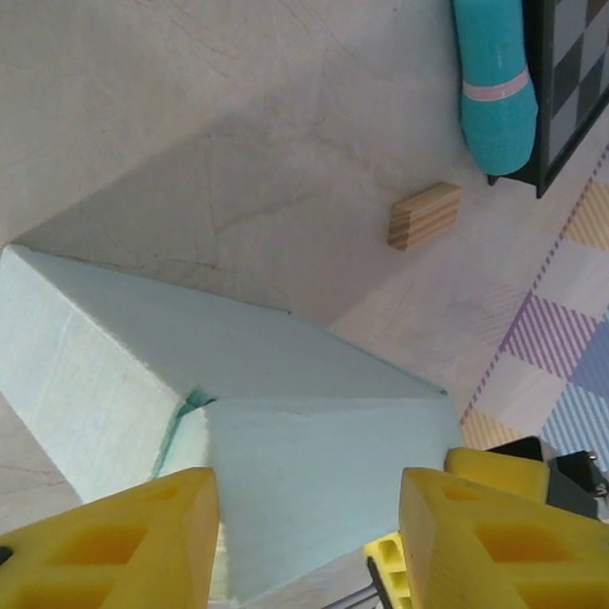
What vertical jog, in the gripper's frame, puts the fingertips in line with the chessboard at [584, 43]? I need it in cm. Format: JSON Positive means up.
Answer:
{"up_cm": 8.5}
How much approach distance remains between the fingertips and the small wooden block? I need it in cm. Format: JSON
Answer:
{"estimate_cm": 24.7}
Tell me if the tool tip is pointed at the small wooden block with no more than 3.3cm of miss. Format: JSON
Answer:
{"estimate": false}
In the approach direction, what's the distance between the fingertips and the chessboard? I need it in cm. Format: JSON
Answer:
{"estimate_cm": 30.2}
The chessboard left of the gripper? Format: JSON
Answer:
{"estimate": false}
